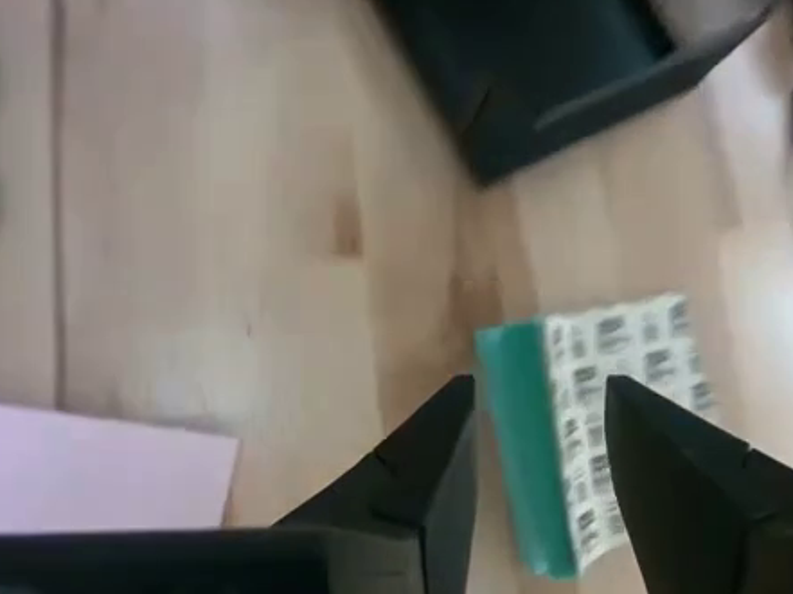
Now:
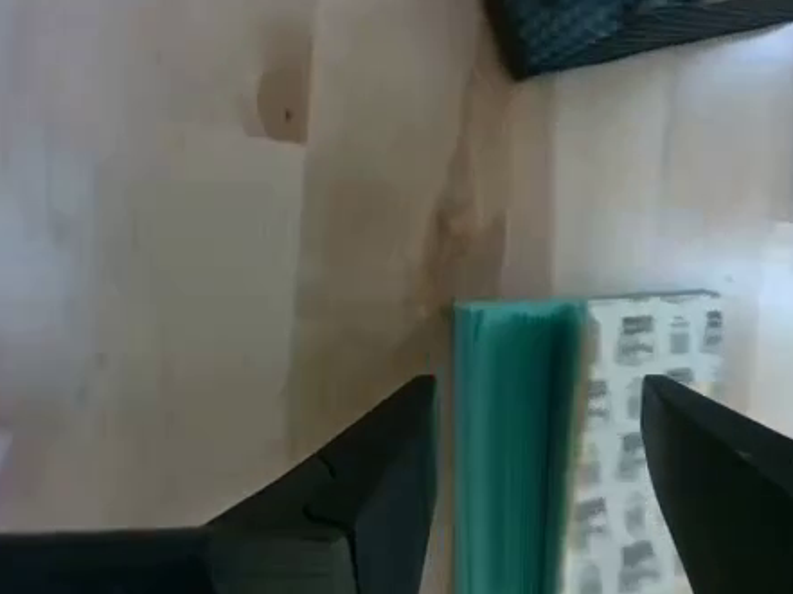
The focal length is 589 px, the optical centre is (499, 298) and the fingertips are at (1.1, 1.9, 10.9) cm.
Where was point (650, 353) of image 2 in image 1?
[627, 343]
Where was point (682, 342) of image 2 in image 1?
[654, 331]
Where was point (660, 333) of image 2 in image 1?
[633, 328]
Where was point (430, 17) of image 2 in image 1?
[422, 167]
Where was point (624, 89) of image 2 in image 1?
[565, 175]
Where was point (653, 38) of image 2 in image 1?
[578, 132]
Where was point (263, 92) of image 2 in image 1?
[335, 231]
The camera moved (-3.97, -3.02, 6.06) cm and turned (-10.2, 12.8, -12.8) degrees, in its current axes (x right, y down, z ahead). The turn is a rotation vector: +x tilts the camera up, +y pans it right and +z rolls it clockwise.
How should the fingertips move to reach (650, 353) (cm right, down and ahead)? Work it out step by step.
Match in image 1: (627, 343)
Lens distortion: small
With the camera's turn undone = (627, 343) rotated by (10.2, -12.8, 12.8) degrees = (493, 251)
Shift in x = 493 - 650 = -157 px
Pixels from centre = 493 - 499 = -6 px
Depth = (focal length * move right - pixels from centre * move ahead) / shift = (589 * (-3.97) - (-6) * 6.06) / (-157) = (-2338.33 - (-36.36)) / (-157) = -2301.97 / (-157) = 14.7 cm
Right of the camera = (x - centre x) * depth / focal length = (650 - 499) * 14.7 / 589 = 3.8 cm
Down from the camera = (y - centre y) * depth / focal length = (353 - 298) * 14.7 / 589 = 1.4 cm
From the fingertips = (right, down, depth) - fingertips = (3.8, 1.4, 14.7) - (1.1, 1.9, 10.9) = (2.7, -0.5, 3.8) cm
Is that point where the fingertips would close? no
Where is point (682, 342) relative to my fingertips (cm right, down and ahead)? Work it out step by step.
Match in image 1: (654, 331)
Lens distortion: small
With the camera's turn undone = (654, 331) rotated by (10.2, -12.8, 12.8) degrees = (521, 245)
Shift in x = 521 - 682 = -161 px
Pixels from centre = 521 - 499 = 22 px
Depth = (focal length * move right - pixels from centre * move ahead) / shift = (589 * (-3.97) - 22 * 6.06) / (-161) = (-2338.33 - 133.32) / (-161) = -2471.65 / (-161) = 15.4 cm
Right of the camera = (x - centre x) * depth / focal length = (682 - 499) * 15.4 / 589 = 4.8 cm
Down from the camera = (y - centre y) * depth / focal length = (342 - 298) * 15.4 / 589 = 1.2 cm
From the fingertips = (right, down, depth) - fingertips = (4.8, 1.2, 15.4) - (1.1, 1.9, 10.9) = (3.7, -0.7, 4.5) cm
Is that point where the fingertips would close? no
